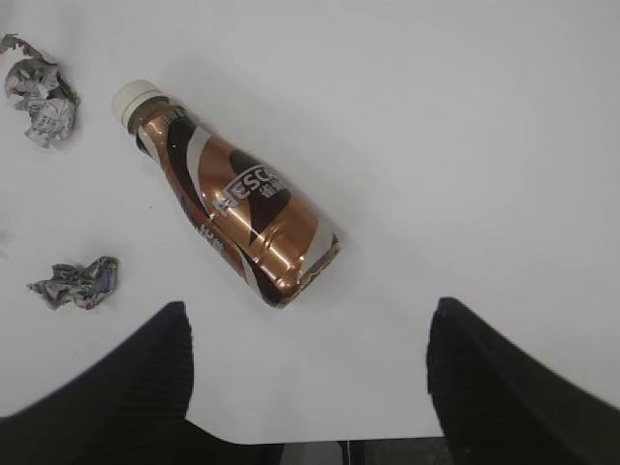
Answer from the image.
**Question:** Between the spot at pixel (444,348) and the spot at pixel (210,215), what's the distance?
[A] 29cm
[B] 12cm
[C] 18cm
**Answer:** [C] 18cm

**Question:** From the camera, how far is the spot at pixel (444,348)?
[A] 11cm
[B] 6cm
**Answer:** [A] 11cm

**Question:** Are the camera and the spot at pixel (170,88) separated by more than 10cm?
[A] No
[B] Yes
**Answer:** [B] Yes

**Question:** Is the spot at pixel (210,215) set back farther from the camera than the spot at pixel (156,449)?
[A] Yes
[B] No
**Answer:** [A] Yes

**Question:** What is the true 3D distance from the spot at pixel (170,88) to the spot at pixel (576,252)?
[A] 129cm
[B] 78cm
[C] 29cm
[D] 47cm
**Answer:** [C] 29cm

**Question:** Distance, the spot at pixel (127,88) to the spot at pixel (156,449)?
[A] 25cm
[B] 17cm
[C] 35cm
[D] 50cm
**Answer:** [A] 25cm

